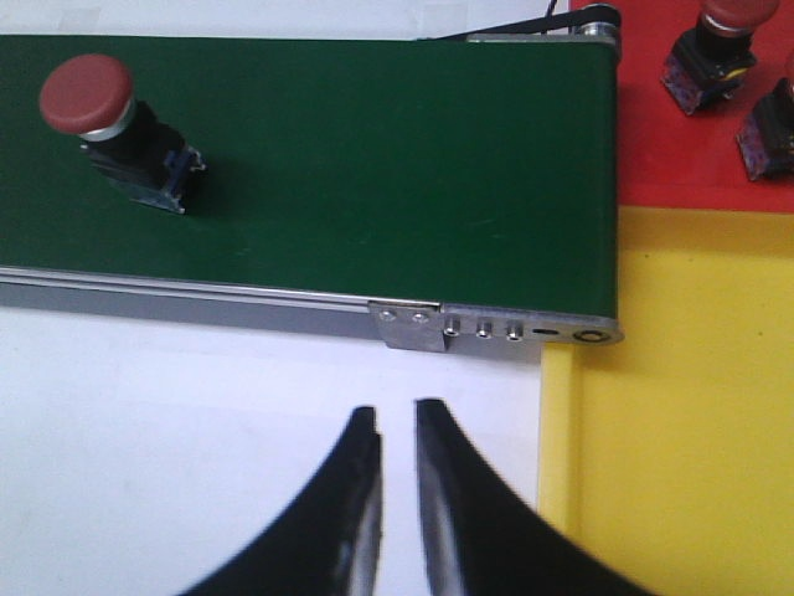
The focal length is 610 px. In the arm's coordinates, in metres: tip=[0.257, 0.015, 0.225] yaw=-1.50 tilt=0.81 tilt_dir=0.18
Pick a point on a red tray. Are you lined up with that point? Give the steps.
Red tray: pixel (671, 150)
Where the gripper would land if lowered vertically: (454, 528)
Offset right in the image ≈ 0.140 m
Offset up in the image ≈ 0.204 m
Image right, in the arm's axes = (cos(yaw), sin(yaw)) = (cos(-1.50), sin(-1.50)) = (0.071, -0.997)
Image up, in the arm's axes = (-sin(yaw), cos(yaw)) = (0.997, 0.071)
Move = offset right · image right + offset up · image up = 0.140 · (0.071, -0.997) + 0.204 · (0.997, 0.071) = (0.213, -0.125) m
New position = tip + move = (0.257, 0.015) + (0.213, -0.125) = (0.470, -0.110) m
Length of the move = √(0.213² + (-0.125)²) = 0.247 m
Lined up (within 0.02 m)? 0.247 ≥ 0.02, so no
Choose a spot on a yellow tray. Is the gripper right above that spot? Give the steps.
Yellow tray: pixel (694, 397)
Where the gripper would land if lowered vertically: (454, 528)
Offset right in the image ≈ 0.123 m
Offset up in the image ≈ 0.058 m
Image right, in the arm's axes = (cos(yaw), sin(yaw)) = (cos(-1.50), sin(-1.50)) = (0.071, -0.997)
Image up, in the arm's axes = (-sin(yaw), cos(yaw)) = (0.997, 0.071)
Move = offset right · image right + offset up · image up = 0.123 · (0.071, -0.997) + 0.058 · (0.997, 0.071) = (0.067, -0.119) m
New position = tip + move = (0.257, 0.015) + (0.067, -0.119) = (0.324, -0.104) m
Length of the move = √(0.067² + (-0.119)²) = 0.137 m
Lined up (within 0.02 m)? 0.137 ≥ 0.02, so no
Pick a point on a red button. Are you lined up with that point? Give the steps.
Red button: pixel (107, 124)
Where the gripper would land if lowered vertically: (454, 528)
Offset right in the image ≈ -0.122 m
Offset up in the image ≈ 0.141 m
Image right, in the arm's axes = (cos(yaw), sin(yaw)) = (cos(-1.50), sin(-1.50)) = (0.071, -0.997)
Image up, in the arm's axes = (-sin(yaw), cos(yaw)) = (0.997, 0.071)
Move = offset right · image right + offset up · image up = -0.122 · (0.071, -0.997) + 0.141 · (0.997, 0.071) = (0.132, 0.132) m
New position = tip + move = (0.257, 0.015) + (0.132, 0.132) = (0.389, 0.147) m
Length of the move = √(0.132² + 0.132²) = 0.187 m
Lined up (within 0.02 m)? 0.187 ≥ 0.02, so no
